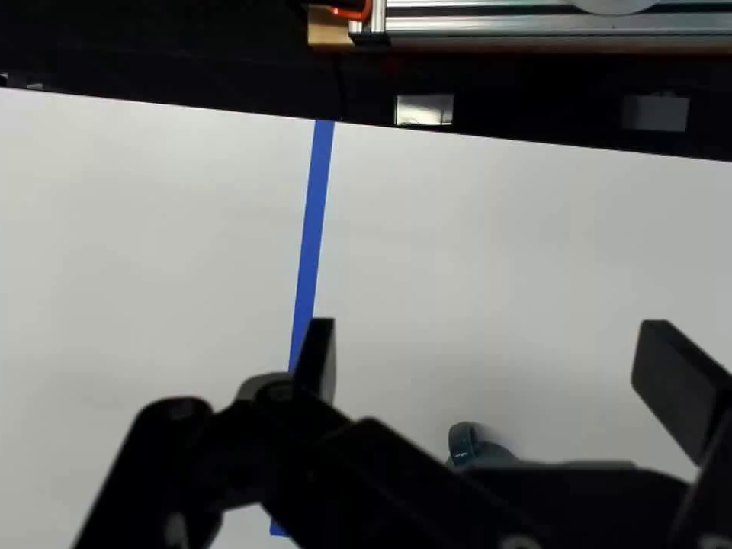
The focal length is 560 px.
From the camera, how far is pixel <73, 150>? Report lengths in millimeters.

Close to 721 millimeters.

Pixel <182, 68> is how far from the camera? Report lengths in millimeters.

1614 millimeters from the camera.

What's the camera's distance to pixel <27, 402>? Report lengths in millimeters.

Around 784 millimeters.

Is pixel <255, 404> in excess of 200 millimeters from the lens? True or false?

false

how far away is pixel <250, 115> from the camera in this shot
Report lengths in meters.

Around 0.667 meters.

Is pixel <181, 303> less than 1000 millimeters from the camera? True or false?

true

